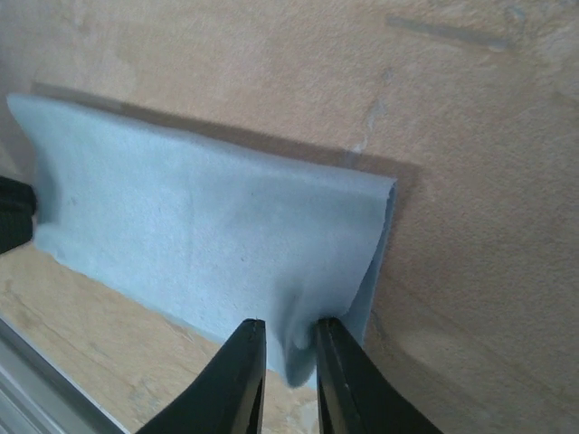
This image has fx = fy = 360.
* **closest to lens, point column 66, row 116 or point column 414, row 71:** point column 414, row 71
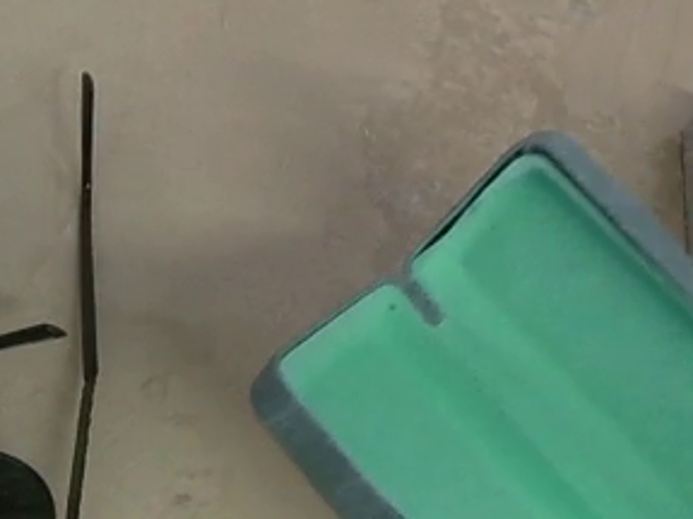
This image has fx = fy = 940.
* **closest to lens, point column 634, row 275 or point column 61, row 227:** point column 634, row 275
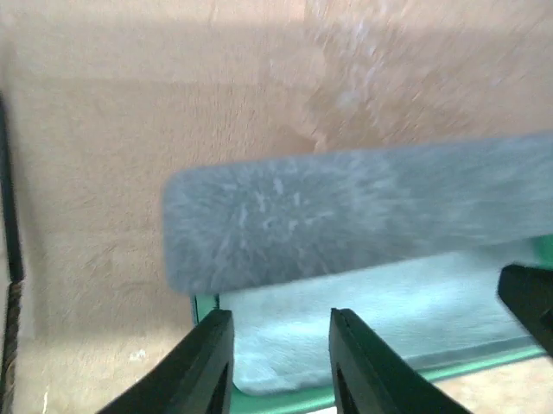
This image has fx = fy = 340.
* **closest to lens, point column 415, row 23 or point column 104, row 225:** point column 104, row 225
